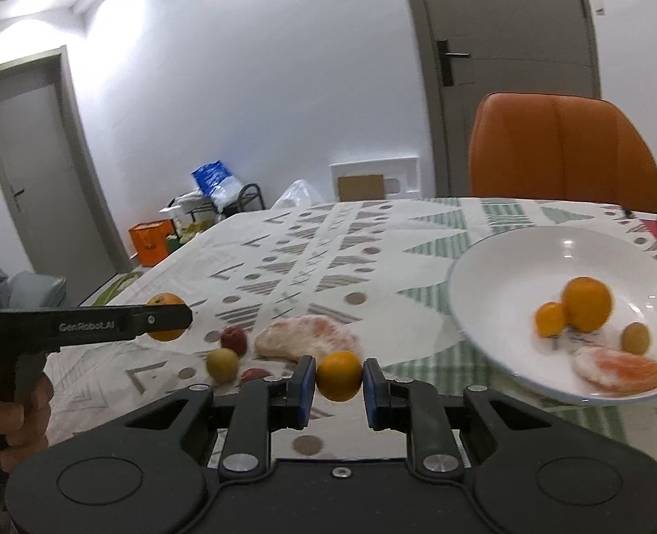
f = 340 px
sensor-to-spot at (397,62) distance: 139 cm.
camera depth of the spot at (134,141): 210 cm.
depth reading for the spot at (205,259): 46 cm.
real distance the spot at (205,259) to the spot at (138,227): 233 cm.
nearer the camera, the spot at (130,392) or the spot at (165,419): The spot at (165,419).
the spot at (507,74) distance from lens: 123 cm.
3D distance between the spot at (130,392) and the spot at (165,419): 22 cm.
